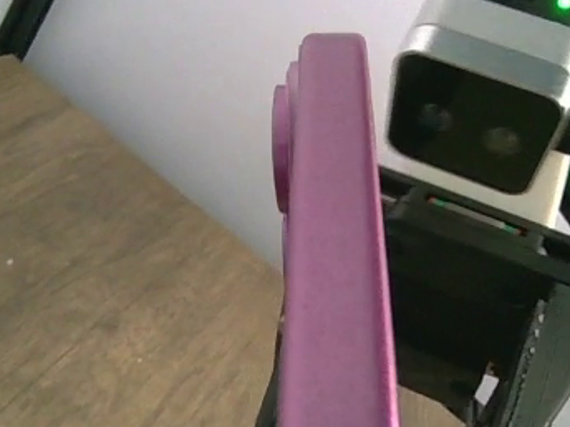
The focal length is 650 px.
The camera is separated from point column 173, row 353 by 579 mm.
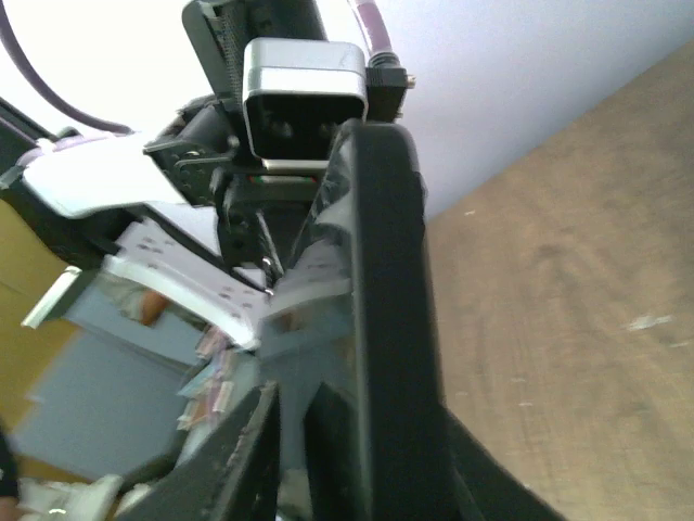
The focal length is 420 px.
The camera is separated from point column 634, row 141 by 471 mm.
